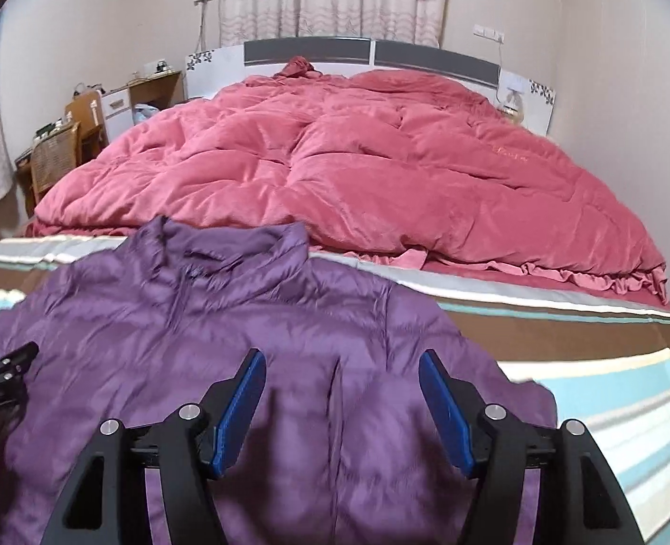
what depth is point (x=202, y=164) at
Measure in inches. Around 18.2 inches.
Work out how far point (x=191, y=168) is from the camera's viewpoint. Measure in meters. 0.446 meters, roughly.
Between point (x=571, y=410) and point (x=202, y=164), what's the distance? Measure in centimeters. It's about 61.1 centimeters.
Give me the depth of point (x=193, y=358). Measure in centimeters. 17.2 centimeters or so.
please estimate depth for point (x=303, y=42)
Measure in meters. It's roughly 1.577 meters from the lens.
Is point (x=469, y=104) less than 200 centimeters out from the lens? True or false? True.
